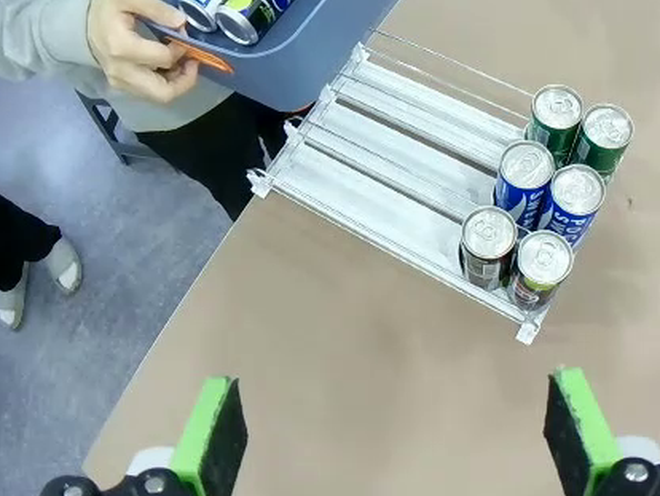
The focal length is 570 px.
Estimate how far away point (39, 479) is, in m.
1.375
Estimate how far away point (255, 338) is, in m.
0.629
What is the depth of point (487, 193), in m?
0.663
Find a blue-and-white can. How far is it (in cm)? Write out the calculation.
Location: (526, 165)
Edges: (498, 175), (547, 190)
Size in the image = √((547 − 498)² + (190 − 175)²) = 51 px
True size ≈ 4.7 cm
Distance from the camera = focal length × true size / size in the image = 570 × 4.7 / 51 = 52.5 cm
